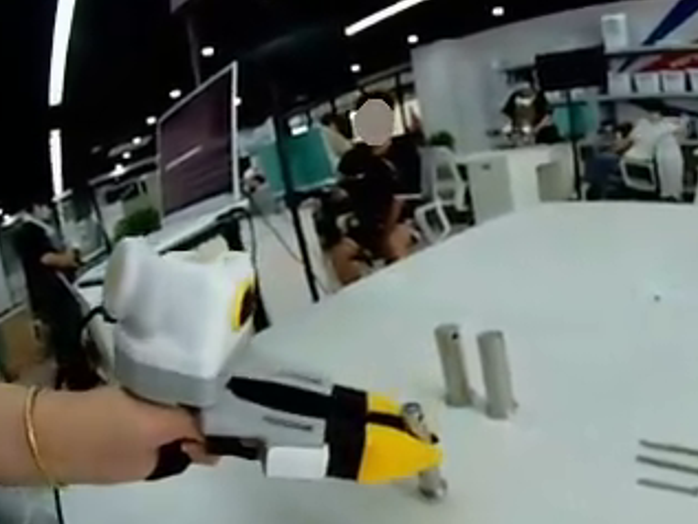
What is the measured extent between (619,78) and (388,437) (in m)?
5.599

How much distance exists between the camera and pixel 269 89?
1.882 metres

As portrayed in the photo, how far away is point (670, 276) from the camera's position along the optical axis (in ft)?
1.587

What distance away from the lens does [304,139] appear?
6.370ft

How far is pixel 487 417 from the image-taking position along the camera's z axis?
321 mm

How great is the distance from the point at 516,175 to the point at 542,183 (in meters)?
0.421

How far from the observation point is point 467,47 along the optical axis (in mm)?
5742

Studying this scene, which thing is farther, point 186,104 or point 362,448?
point 186,104

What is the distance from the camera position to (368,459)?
22.0 centimetres

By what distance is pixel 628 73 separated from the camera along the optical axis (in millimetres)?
4342

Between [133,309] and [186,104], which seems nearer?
[133,309]

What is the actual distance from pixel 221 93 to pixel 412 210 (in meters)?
1.866

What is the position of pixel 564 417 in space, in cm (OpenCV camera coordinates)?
(15.1, 10.9, 29.1)

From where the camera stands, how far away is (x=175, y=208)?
0.922m

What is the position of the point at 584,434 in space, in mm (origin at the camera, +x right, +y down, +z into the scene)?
(154, 114, 266)

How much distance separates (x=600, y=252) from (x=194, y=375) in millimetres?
624

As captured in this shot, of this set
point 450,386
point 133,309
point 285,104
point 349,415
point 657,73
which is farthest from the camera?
point 657,73

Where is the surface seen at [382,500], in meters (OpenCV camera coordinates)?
(0.015, 0.149, 0.268)

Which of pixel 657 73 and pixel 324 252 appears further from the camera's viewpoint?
pixel 657 73

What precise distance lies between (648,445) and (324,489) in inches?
8.69

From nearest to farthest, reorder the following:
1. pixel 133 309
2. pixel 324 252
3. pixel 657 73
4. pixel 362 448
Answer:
pixel 133 309, pixel 362 448, pixel 324 252, pixel 657 73

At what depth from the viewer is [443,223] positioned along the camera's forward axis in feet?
8.992

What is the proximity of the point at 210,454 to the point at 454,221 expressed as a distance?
3.694 metres
